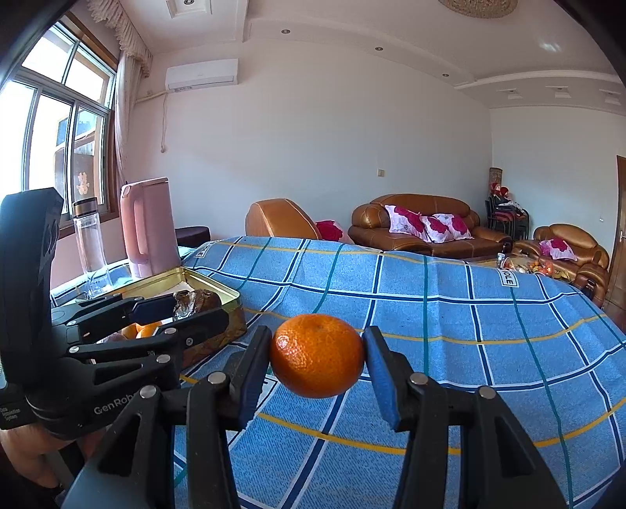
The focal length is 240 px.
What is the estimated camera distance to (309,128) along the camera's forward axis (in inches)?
91.81

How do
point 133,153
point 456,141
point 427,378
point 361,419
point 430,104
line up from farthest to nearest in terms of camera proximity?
point 456,141 → point 430,104 → point 133,153 → point 361,419 → point 427,378

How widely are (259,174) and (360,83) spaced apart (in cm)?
171.2

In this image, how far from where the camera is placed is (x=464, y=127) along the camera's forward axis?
2.827 m

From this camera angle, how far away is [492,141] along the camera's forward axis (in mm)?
3031

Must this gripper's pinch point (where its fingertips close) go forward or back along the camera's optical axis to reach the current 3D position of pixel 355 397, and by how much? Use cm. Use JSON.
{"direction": "forward", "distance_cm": 6.6}

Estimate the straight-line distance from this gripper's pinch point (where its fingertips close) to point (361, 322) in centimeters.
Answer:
19.9

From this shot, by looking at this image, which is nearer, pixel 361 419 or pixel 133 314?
pixel 133 314

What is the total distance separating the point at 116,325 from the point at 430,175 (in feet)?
11.727

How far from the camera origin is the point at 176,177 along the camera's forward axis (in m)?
2.096

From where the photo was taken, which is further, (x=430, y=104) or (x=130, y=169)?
(x=430, y=104)

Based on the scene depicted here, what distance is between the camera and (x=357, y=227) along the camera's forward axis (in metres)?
2.666

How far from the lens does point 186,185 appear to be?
7.117 feet

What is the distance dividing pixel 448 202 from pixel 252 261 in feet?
10.488

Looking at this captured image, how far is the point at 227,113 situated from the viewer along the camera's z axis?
2.015 m

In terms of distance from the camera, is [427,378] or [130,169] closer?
[427,378]

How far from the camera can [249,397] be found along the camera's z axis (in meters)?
0.075

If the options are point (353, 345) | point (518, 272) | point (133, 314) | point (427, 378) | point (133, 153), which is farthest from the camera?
point (133, 153)

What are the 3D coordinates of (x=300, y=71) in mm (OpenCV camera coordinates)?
(-177, -2242, 2032)

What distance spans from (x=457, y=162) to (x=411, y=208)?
1.428 metres

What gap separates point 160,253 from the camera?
1.499 feet

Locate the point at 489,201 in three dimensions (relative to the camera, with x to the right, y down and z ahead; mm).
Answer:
(2783, -1092, 3009)

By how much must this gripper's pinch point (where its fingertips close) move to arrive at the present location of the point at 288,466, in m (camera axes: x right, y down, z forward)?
(-0.021, 0.106, 0.001)

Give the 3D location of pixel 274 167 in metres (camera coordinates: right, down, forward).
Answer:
(-0.440, -1.089, 2.389)

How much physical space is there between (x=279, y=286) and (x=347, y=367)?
31.7 cm

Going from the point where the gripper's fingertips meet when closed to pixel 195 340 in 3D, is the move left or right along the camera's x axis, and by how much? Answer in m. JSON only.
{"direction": "left", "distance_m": 0.073}

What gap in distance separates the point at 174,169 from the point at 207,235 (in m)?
0.892
